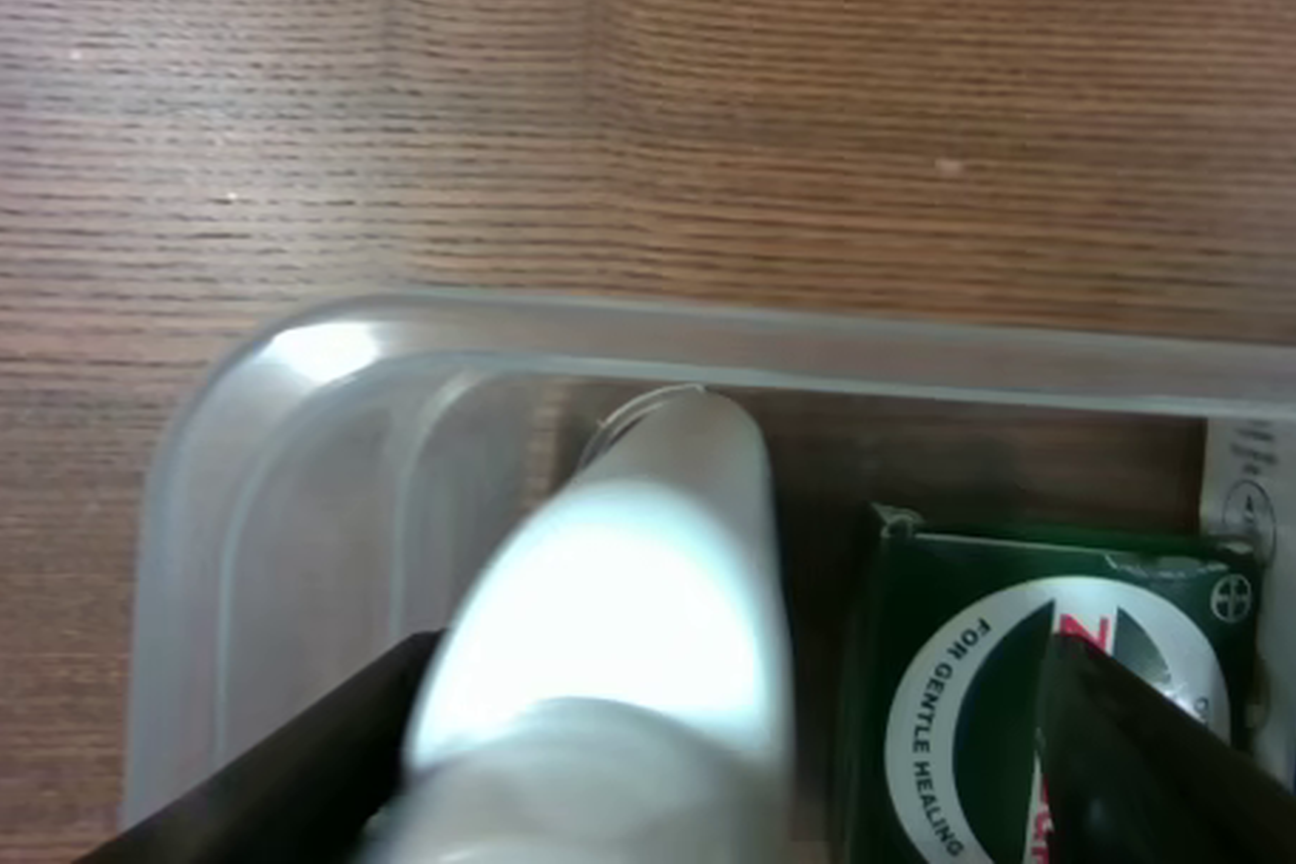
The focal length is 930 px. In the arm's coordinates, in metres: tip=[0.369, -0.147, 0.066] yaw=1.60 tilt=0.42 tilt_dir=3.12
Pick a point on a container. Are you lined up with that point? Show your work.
Container: at (396, 419)
Going straight down, the gripper lands at: (748, 681)
Offset right in the picture ≈ -0.074 m
Offset up in the picture ≈ 0.015 m
Picture right, in the arm's axes = (cos(yaw), sin(yaw)) = (cos(1.60), sin(1.60)) = (-0.029, 1.000)
Picture up, in the arm's axes = (-sin(yaw), cos(yaw)) = (-1.000, -0.029)
Move = offset right * picture right + offset up * picture up = -0.074 * (-0.029, 1.000) + 0.015 * (-1.000, -0.029) = (-0.013, -0.074) m
New position = tip + move = (0.369, -0.147) + (-0.013, -0.074) = (0.356, -0.221) m
Distance to move = sqrt((-0.013)^2 + (-0.074)^2) = 0.075 m
Lined up (within 0.02 m)? 0.075 >= 0.02, so no
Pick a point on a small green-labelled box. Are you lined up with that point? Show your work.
Small green-labelled box: at (970, 598)
Going straight down, the gripper lands at: (748, 681)
Offset right in the picture ≈ 0.036 m
Offset up in the picture ≈ -0.007 m (measured parallel to the ground, though from here the point appears above the landing spot)
Picture right, in the arm's axes = (cos(yaw), sin(yaw)) = (cos(1.60), sin(1.60)) = (-0.029, 1.000)
Picture up, in the arm's axes = (-sin(yaw), cos(yaw)) = (-1.000, -0.029)
Move = offset right * picture right + offset up * picture up = 0.036 * (-0.029, 1.000) + (-0.007) * (-1.000, -0.029) = (0.006, 0.036) m
New position = tip + move = (0.369, -0.147) + (0.006, 0.036) = (0.375, -0.111) m
Distance to move = sqrt(0.006^2 + 0.036^2) = 0.036 m
Lined up (within 0.02 m)? 0.036 >= 0.02, so no
